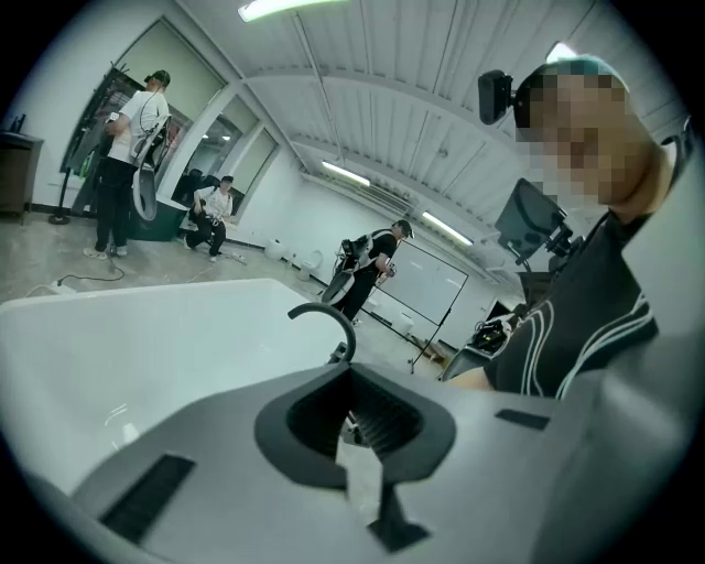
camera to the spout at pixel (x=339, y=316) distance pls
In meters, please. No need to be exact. I'd say 0.39 meters.
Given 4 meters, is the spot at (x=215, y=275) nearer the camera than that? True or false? True.
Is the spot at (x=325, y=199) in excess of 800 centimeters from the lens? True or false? False.
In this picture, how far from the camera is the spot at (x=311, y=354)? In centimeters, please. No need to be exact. Estimated at 111 centimeters.
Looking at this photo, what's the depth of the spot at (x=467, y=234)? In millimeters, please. Looks like 2974 millimeters.
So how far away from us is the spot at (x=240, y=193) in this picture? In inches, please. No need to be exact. That's 115 inches.
